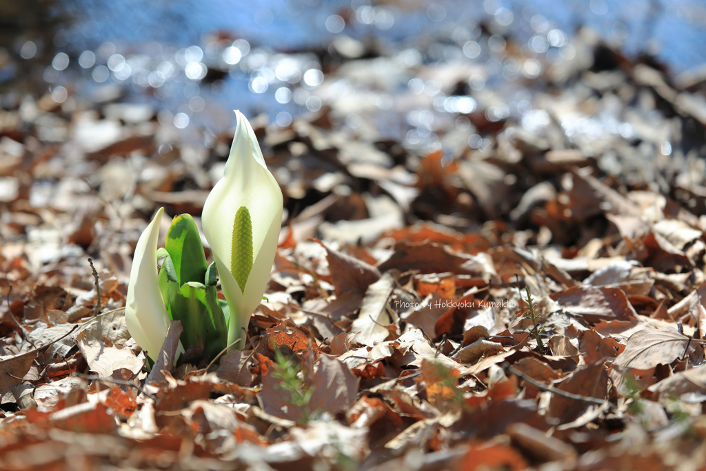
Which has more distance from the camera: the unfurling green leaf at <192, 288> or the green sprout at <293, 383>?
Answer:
unfurling green leaf
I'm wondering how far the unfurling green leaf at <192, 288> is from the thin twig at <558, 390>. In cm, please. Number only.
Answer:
23.1
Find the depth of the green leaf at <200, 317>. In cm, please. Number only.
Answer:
50.7
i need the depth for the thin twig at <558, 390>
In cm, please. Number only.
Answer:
45.1
